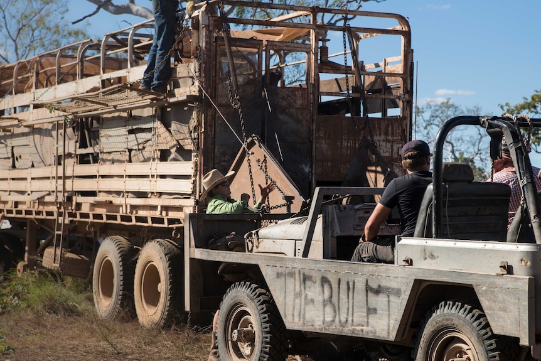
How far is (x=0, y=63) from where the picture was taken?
31469 mm

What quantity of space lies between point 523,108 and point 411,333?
46.8 ft

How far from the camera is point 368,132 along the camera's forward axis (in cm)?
998

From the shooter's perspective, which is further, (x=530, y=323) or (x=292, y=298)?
(x=292, y=298)

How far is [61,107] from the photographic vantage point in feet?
37.7

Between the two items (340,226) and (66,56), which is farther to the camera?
(66,56)

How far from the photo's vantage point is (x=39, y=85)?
1394 centimetres

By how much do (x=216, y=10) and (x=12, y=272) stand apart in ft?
25.2

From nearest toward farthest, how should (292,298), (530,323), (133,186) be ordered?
(530,323) → (292,298) → (133,186)

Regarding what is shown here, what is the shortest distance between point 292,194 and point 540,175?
12.1ft

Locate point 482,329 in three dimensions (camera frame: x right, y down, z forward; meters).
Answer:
(1.23, 0.87, 4.47)

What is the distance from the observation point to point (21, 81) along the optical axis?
50.0 feet

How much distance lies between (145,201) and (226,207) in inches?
79.0

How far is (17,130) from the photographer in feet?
45.8

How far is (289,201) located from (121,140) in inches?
140

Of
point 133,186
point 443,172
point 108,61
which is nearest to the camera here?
point 443,172

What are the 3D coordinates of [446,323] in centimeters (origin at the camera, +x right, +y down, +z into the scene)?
(108, 88, 471)

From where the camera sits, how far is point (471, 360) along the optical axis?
4543 millimetres

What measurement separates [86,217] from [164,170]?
2746 millimetres

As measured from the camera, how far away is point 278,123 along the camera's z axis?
9.55 meters

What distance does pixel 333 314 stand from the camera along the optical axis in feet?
18.2

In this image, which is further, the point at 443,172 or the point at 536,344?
the point at 443,172

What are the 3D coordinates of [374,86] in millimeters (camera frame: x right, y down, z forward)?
(1436, -1301, 10633)
